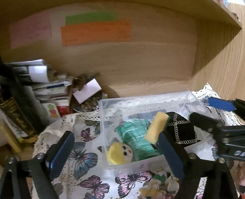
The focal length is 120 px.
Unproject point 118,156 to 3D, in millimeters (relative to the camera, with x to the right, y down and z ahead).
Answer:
(-6, 100, 186)

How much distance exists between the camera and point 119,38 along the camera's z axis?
31.3 centimetres

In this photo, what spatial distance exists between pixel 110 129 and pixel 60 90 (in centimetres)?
15.5

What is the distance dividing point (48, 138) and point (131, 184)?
0.20 meters

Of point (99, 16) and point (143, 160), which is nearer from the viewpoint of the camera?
point (143, 160)

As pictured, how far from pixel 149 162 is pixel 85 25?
0.35 meters

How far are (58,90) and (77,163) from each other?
0.16m

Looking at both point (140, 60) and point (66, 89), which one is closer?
point (66, 89)

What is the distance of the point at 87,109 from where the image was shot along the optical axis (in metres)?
0.29

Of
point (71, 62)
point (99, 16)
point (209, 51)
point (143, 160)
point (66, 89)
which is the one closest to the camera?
point (143, 160)

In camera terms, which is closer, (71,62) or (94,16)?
(94,16)

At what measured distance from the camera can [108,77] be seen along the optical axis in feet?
1.22

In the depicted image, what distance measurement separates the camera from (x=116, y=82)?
1.276 feet

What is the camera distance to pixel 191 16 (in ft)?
1.01

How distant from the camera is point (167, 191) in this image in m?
0.14

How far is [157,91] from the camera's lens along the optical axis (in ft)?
1.53

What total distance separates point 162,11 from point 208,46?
23.4 centimetres

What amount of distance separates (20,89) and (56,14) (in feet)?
0.73

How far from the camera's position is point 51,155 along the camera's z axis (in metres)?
0.07

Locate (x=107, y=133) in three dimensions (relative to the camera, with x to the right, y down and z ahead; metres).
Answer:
(-0.037, 0.083, 0.274)

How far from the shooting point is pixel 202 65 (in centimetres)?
40.0

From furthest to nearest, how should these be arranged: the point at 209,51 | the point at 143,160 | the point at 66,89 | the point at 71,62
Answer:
the point at 209,51, the point at 71,62, the point at 66,89, the point at 143,160

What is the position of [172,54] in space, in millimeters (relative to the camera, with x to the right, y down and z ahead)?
(196, -174, 392)
